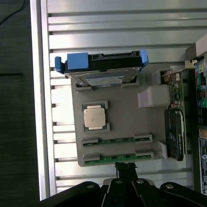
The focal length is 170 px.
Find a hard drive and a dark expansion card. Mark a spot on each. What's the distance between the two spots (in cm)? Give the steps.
Hard drive: pixel (102, 69), depth ≈ 21.9 cm
Dark expansion card: pixel (176, 134), depth ≈ 30.1 cm
Difference in the image plane ≈ 15.7 cm
Depth difference = 30.1 − 21.9 = 8.2 cm
Distance = √(difference in the image plane² + depth difference²) = √(15.7² + 8.2²) = 17.7 cm
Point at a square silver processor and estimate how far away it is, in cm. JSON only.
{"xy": [94, 117], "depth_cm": 35.2}
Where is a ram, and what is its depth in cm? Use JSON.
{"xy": [117, 158], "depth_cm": 35.2}
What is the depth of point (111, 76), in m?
0.26
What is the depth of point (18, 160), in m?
1.20
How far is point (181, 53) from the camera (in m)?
0.38
